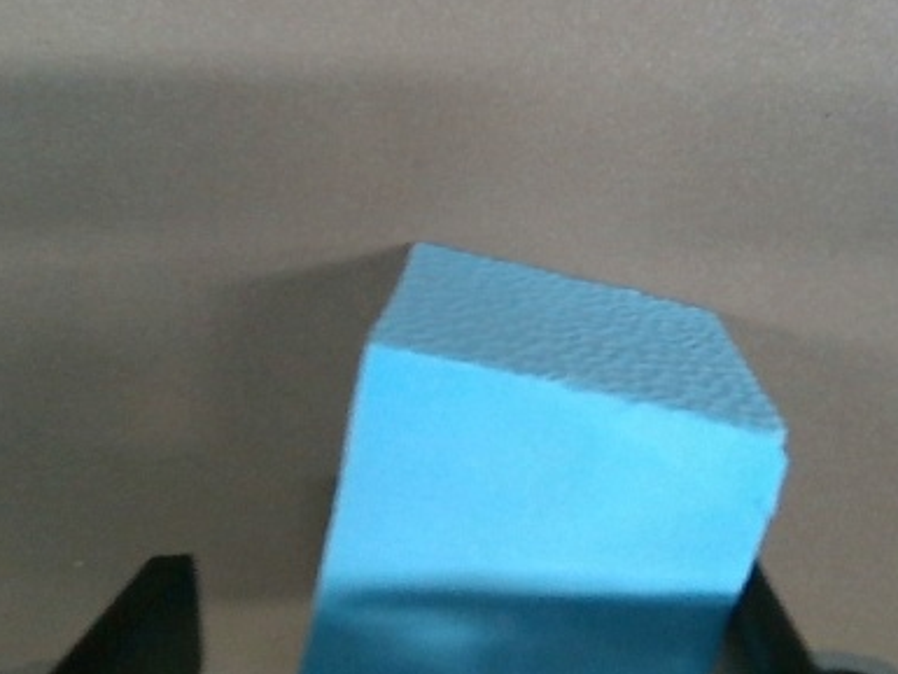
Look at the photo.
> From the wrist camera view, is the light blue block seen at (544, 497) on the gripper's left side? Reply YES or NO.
NO
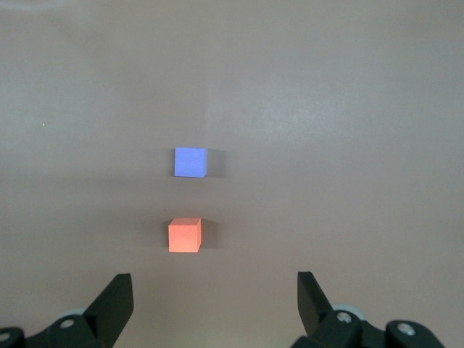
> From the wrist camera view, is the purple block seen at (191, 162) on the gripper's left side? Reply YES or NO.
YES
